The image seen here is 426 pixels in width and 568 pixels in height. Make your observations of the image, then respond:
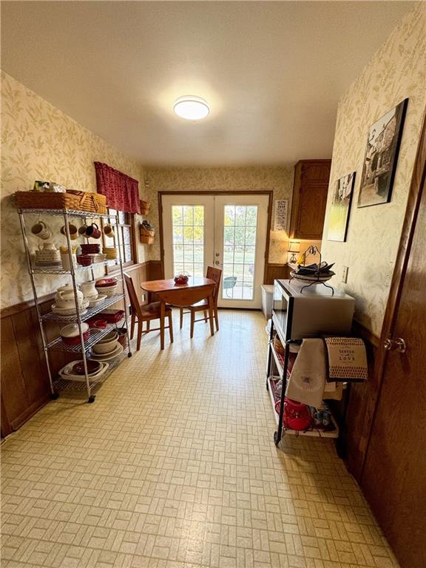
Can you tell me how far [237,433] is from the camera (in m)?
1.67

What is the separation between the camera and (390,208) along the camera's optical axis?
1.16 m

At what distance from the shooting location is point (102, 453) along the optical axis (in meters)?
1.50

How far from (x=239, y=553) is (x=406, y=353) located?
46.9 inches

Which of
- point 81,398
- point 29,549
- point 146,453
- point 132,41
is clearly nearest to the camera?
point 29,549

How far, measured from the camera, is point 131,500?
124cm

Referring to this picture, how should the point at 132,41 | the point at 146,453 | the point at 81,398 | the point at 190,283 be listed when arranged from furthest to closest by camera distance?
the point at 190,283 → the point at 81,398 → the point at 146,453 → the point at 132,41

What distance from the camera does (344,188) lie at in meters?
1.64

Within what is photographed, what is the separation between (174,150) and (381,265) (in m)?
2.86

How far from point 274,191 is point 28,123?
10.4ft

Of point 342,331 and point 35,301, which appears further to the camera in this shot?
point 35,301

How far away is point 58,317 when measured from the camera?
1839 millimetres

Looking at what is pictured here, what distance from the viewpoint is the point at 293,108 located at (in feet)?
6.34

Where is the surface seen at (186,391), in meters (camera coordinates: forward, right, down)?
(2.09, -0.25, 1.00)

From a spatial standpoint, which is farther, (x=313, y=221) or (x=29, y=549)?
(x=313, y=221)

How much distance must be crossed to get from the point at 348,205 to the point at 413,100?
614 millimetres

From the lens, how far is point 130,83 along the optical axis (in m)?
1.61

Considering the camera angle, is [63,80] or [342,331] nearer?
[342,331]

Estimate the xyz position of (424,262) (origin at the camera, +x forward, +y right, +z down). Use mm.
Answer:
(903, 850, -85)

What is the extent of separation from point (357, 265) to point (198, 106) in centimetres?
171

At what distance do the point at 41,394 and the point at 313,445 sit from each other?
7.22ft

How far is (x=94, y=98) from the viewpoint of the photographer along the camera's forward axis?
71.6 inches

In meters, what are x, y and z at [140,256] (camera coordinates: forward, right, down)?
(3.93, -1.26, -0.49)
